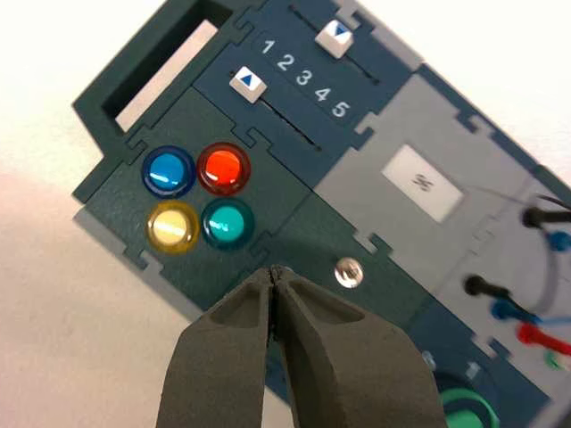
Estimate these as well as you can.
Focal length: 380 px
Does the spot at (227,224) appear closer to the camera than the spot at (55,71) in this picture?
Yes.
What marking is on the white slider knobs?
a blue triangle
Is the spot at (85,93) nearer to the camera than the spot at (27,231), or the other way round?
The spot at (85,93).
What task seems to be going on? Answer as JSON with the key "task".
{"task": "manipulating the controls on a task board"}
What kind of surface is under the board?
a plain, pale surface
